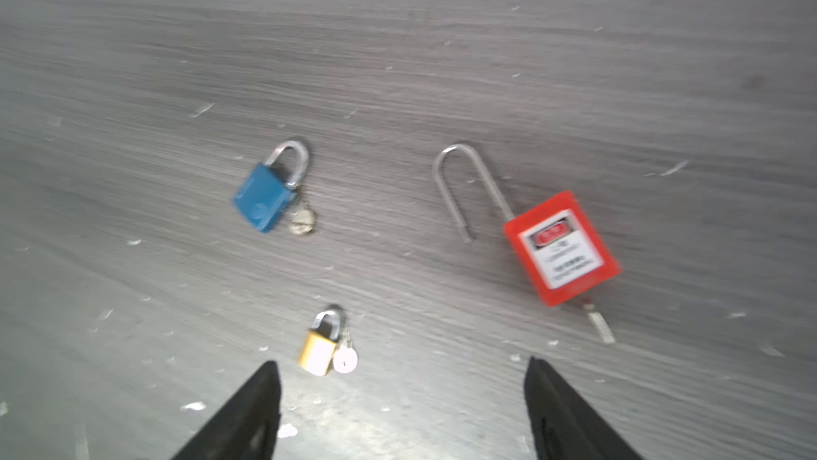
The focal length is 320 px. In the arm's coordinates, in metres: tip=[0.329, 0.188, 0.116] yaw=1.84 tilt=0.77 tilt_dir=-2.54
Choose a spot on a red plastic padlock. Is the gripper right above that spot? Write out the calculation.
Red plastic padlock: pixel (560, 248)
Spot straight below the gripper: (455, 327)
Offset right in the picture ≈ 0.060 m
Offset up in the picture ≈ 0.040 m
Picture right, in the arm's axes = (cos(yaw), sin(yaw)) = (cos(1.84), sin(1.84)) = (-0.266, 0.964)
Picture up, in the arm's axes = (-sin(yaw), cos(yaw)) = (-0.964, -0.266)
Move = offset right * picture right + offset up * picture up = 0.060 * (-0.266, 0.964) + 0.040 * (-0.964, -0.266) = (-0.055, 0.047) m
Target = tip + move = (0.329, 0.188) + (-0.055, 0.047) = (0.274, 0.235) m
Length of the move = sqrt((-0.055)^2 + 0.047^2) = 0.072 m
Lined up (within 0.02 m)? 0.072 >= 0.02, so no
